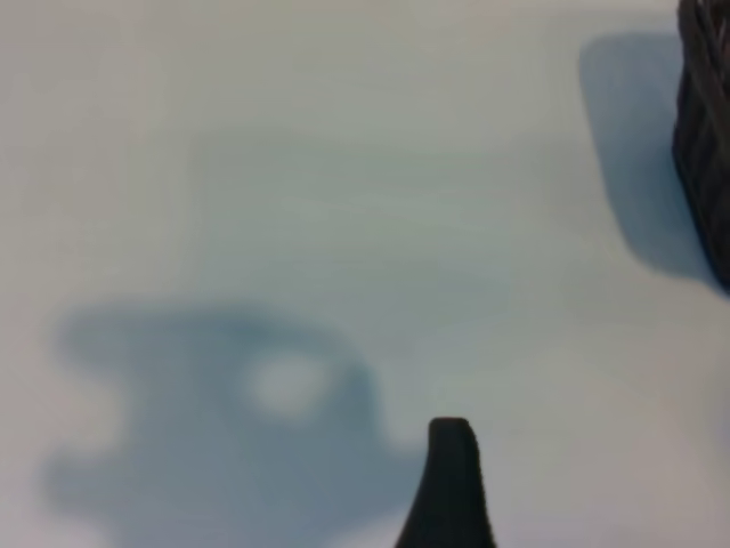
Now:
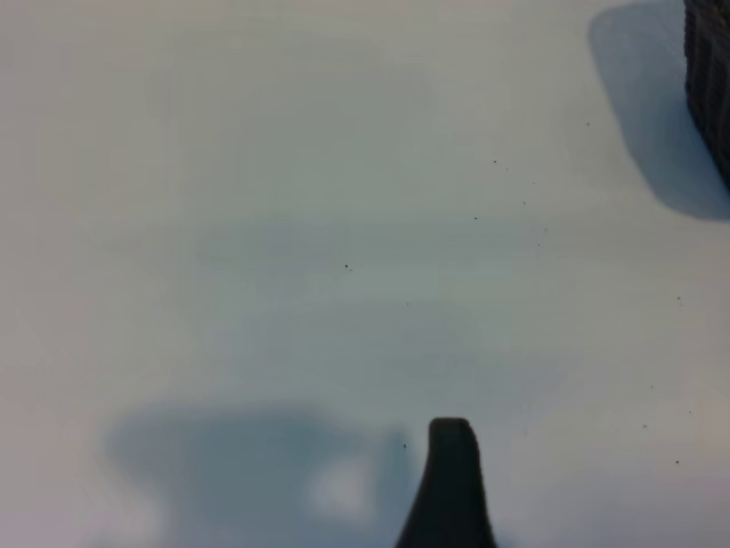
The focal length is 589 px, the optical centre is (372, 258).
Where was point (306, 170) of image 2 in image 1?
[277, 199]
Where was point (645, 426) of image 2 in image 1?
[594, 511]
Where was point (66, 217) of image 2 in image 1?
[14, 228]
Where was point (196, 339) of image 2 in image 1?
[146, 380]
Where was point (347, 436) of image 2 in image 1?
[296, 500]
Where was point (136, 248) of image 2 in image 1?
[88, 271]
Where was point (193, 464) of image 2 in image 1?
[133, 519]
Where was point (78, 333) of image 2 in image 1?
[19, 363]
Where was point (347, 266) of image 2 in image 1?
[311, 311]
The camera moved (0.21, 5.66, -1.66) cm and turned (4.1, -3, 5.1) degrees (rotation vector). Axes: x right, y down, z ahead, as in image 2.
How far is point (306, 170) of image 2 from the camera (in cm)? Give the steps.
In image 1: (277, 199)
Lens distortion: small
Without the rotation = (277, 199) rotated by (-4.1, 3, -5.1) degrees = (306, 249)
Parallax in y = 249 - 170 = 79 px
Pixels from centre = 249 - 258 = -9 px
Depth = (focal length · move down - pixels from centre · move ahead) / parallax = (589 · 5.66 - (-9) · (-1.66)) / 79 = (3333.74 - 14.94) / 79 = 3318.8 / 79 = 42.0 cm
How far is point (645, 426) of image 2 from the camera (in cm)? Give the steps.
In image 1: (594, 511)
Lens distortion: small
Without the rotation = (594, 511) rotated by (-4.1, 3, -5.1) degrees = (663, 545)
Parallax in y = 545 - 426 = 119 px
Pixels from centre = 545 - 258 = 287 px
Depth = (focal length · move down - pixels from centre · move ahead) / parallax = (589 · 5.66 - 287 · (-1.66)) / 119 = (3333.74 - (-476.42)) / 119 = 3810.16 / 119 = 32.0 cm
